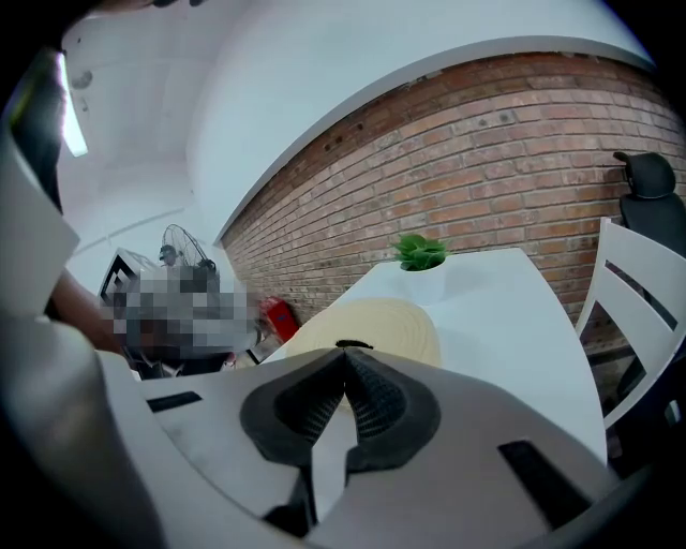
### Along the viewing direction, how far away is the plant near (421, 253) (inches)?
12.6 in

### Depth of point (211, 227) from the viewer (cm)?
178.6 cm

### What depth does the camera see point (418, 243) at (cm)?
34.9 cm

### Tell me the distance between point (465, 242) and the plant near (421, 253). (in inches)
15.2 in

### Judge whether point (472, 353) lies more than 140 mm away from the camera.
yep

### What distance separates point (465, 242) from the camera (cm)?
54.0 cm

